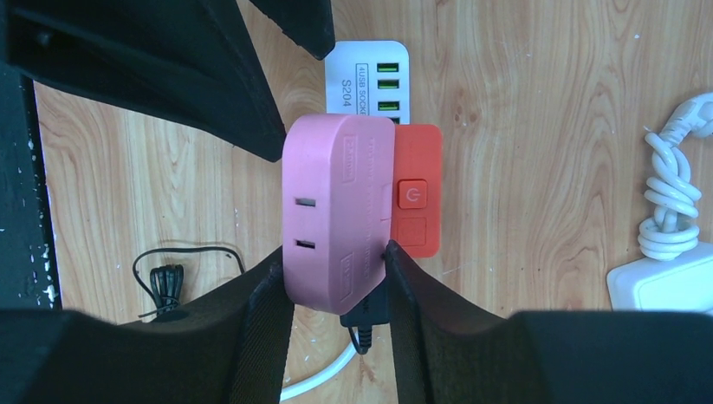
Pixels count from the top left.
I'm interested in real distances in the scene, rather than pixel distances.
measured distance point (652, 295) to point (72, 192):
38.9 cm.
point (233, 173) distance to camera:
24.5 cm.
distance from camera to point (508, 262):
26.9 cm.
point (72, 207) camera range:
23.9 cm.
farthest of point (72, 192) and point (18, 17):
Point (72, 192).
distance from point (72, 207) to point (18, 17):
19.1 cm.
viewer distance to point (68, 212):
23.9 cm.
